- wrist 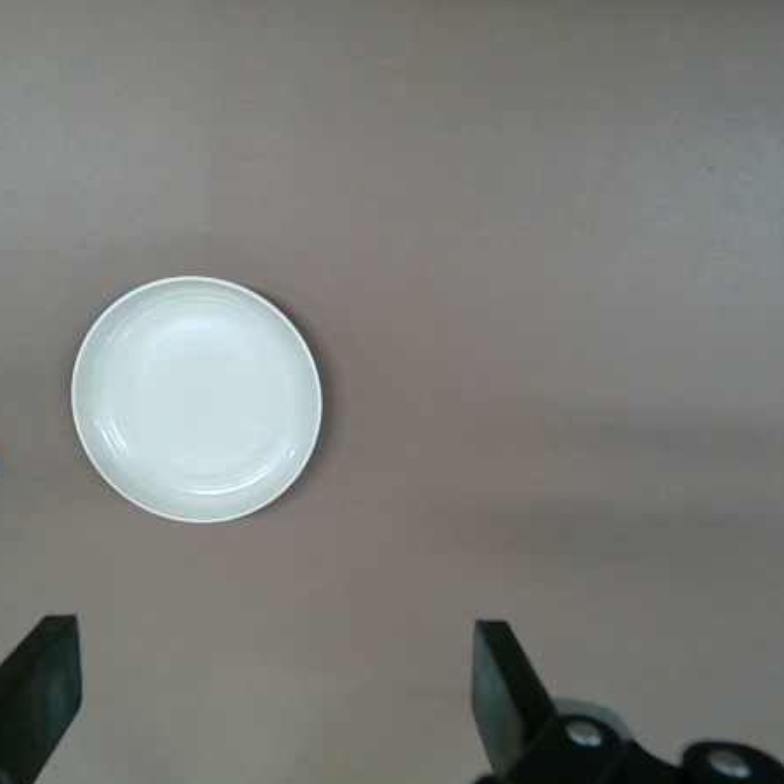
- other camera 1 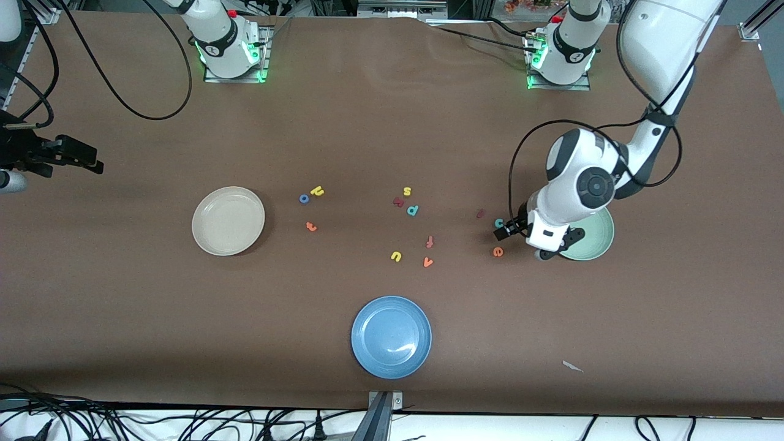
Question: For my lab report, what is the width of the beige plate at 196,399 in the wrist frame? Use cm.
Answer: ~19.9cm.

